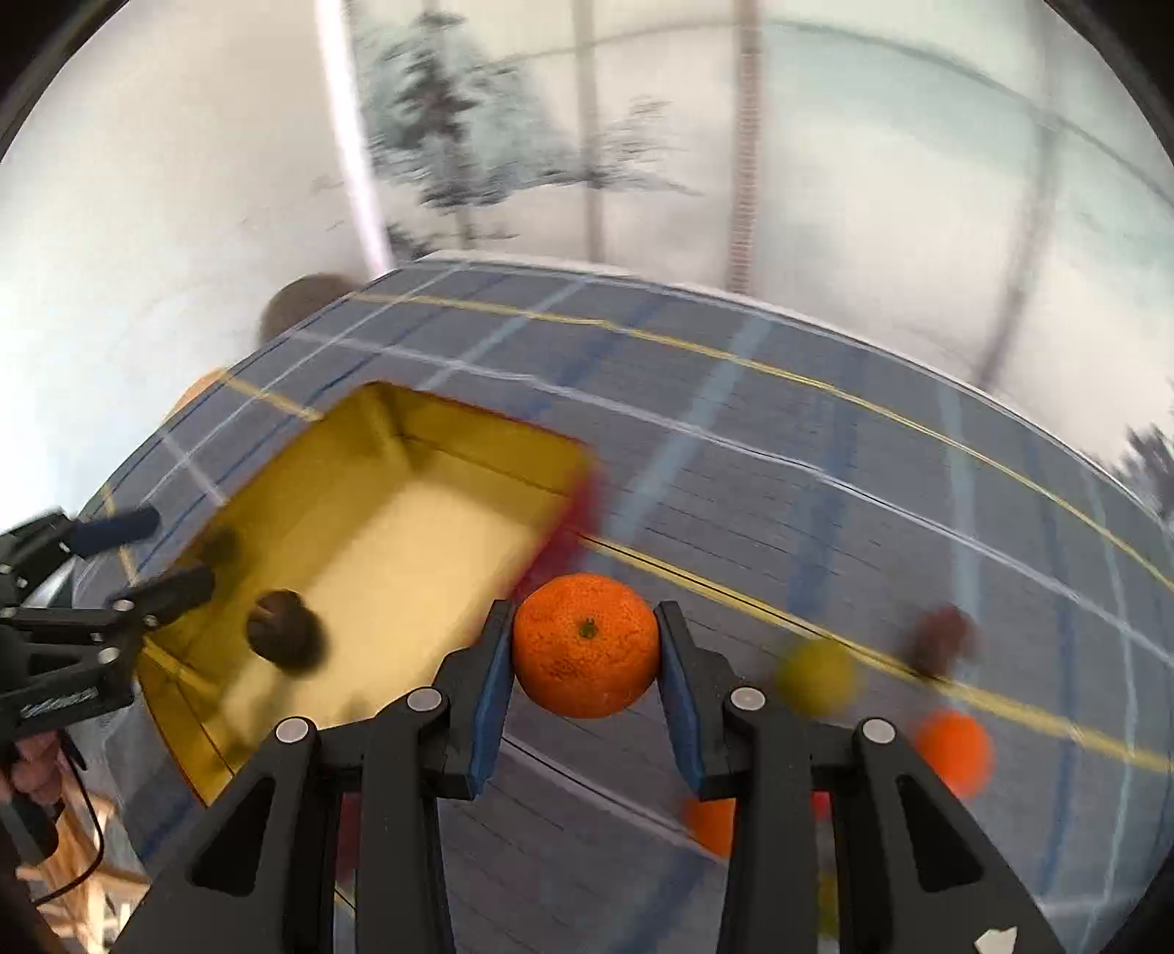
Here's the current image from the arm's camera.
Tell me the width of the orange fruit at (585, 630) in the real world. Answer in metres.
Best guess: 0.03 metres.

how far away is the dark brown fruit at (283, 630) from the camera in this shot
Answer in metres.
Looks like 0.18 metres.

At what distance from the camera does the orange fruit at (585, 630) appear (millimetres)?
It's roughly 97 millimetres from the lens.

